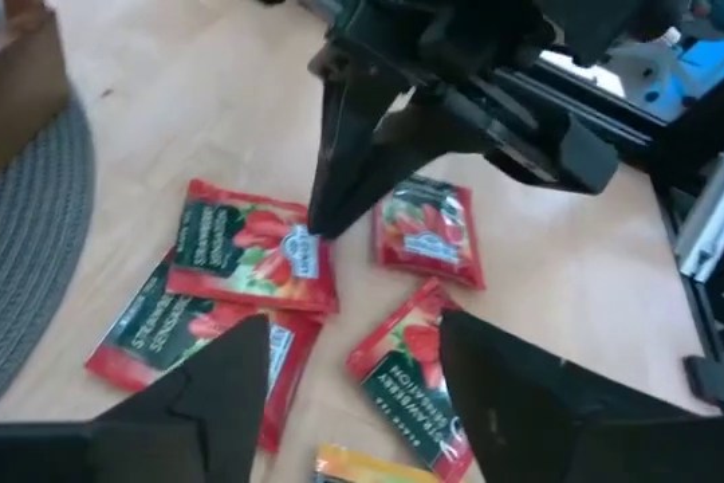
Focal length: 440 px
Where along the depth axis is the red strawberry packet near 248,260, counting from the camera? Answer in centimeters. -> About 19.7 cm from the camera.
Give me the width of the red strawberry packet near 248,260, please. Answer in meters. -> The red strawberry packet near 248,260: about 0.071 m.
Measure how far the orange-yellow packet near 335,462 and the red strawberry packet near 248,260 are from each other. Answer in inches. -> It's about 3.6 in.
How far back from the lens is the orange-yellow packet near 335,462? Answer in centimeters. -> Looks like 16.3 cm.
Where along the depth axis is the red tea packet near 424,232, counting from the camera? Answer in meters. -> Maybe 0.241 m.
